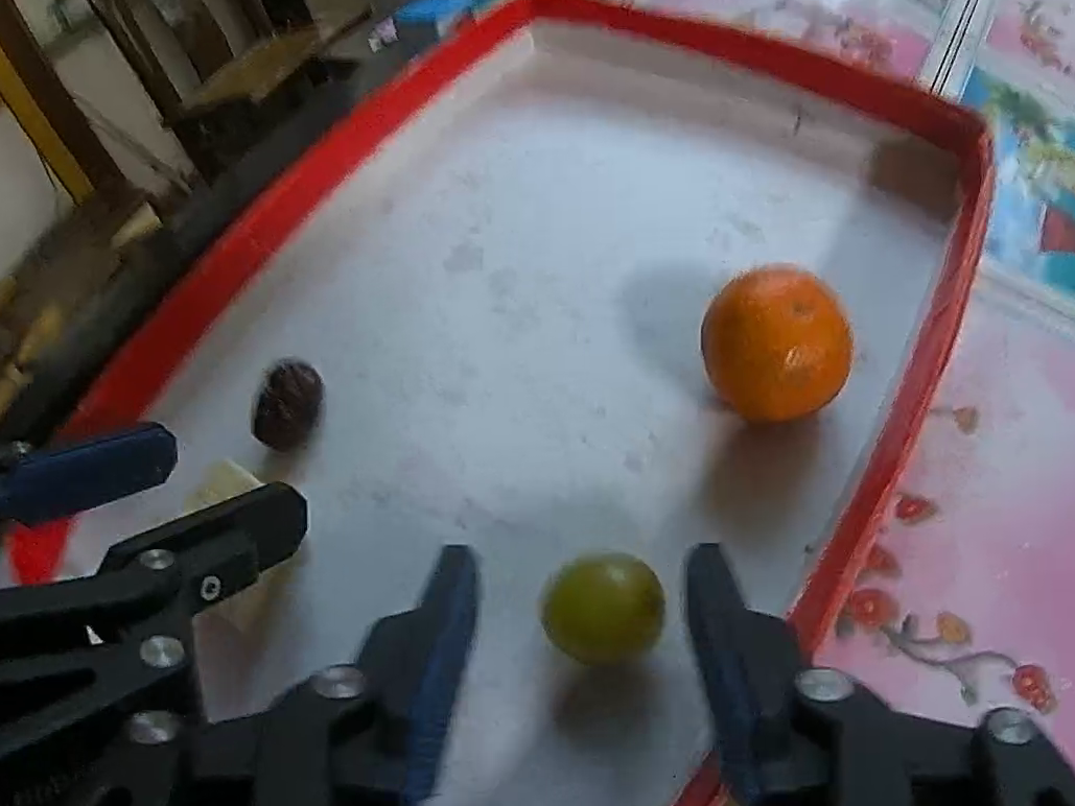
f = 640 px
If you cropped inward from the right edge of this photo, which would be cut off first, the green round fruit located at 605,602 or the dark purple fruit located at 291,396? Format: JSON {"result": "the green round fruit"}
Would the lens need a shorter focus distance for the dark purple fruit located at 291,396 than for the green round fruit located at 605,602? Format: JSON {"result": "no"}
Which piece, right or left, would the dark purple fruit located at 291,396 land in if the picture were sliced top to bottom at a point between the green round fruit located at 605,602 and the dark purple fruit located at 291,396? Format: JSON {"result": "left"}
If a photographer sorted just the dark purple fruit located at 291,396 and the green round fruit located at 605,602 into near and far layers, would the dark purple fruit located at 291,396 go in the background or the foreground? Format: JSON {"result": "the background"}
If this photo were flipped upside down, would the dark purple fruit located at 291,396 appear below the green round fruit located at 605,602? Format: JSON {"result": "yes"}
